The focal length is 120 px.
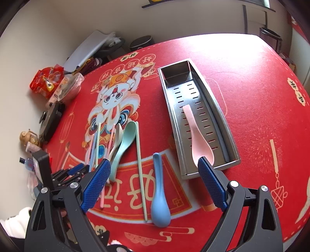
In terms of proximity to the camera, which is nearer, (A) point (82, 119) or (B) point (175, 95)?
(B) point (175, 95)

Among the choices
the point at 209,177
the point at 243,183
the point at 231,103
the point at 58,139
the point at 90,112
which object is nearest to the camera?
the point at 209,177

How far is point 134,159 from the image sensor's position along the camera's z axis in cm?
25.4

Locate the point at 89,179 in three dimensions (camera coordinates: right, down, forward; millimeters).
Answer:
(-50, 40, 81)

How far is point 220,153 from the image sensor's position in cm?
19.1

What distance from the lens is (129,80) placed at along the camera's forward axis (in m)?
0.40

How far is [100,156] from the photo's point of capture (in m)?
0.29

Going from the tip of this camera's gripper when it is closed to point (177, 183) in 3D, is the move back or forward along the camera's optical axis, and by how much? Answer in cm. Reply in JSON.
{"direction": "forward", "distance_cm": 7.0}

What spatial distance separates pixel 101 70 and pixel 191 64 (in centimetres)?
50.2

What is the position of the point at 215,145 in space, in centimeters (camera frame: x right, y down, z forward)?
(11.7, 3.2, 20.1)

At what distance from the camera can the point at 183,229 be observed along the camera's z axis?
6.03 inches

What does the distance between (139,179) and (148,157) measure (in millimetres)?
51

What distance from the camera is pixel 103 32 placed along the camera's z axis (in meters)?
0.89

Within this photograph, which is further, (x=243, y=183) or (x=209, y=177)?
(x=243, y=183)

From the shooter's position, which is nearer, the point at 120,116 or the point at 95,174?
the point at 95,174

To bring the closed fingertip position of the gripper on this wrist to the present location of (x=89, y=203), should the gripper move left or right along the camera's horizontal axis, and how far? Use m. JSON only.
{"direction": "left", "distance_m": 0.047}

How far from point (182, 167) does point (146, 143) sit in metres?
0.11

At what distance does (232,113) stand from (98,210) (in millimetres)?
384

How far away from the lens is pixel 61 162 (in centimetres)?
36.1

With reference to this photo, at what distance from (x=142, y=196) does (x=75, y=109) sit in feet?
1.62

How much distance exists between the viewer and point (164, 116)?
0.28 m

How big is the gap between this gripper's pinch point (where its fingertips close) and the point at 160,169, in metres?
0.10

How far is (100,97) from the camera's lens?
423mm

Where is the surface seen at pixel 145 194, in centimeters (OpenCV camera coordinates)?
(-1.5, 13.0, 21.1)

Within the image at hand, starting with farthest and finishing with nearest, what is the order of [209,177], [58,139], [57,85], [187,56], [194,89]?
[57,85]
[58,139]
[187,56]
[194,89]
[209,177]

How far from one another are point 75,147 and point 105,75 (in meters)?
0.35

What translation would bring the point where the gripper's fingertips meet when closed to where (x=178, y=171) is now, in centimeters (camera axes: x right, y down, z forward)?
(4.7, 4.2, 8.0)
